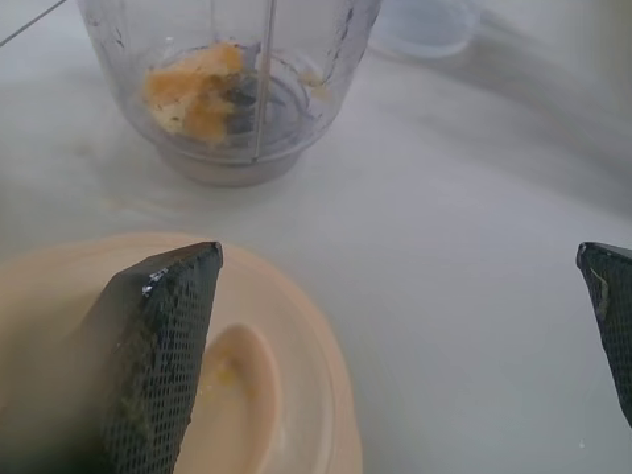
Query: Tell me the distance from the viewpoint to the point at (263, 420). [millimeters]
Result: 153 millimeters
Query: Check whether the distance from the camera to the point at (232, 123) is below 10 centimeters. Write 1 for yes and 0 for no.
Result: 0
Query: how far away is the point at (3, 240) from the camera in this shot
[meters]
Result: 0.201 meters
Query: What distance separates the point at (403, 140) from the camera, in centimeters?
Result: 27.1 centimeters
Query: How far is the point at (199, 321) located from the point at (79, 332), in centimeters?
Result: 2.6 centimeters
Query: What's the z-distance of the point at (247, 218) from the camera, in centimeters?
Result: 22.4 centimeters
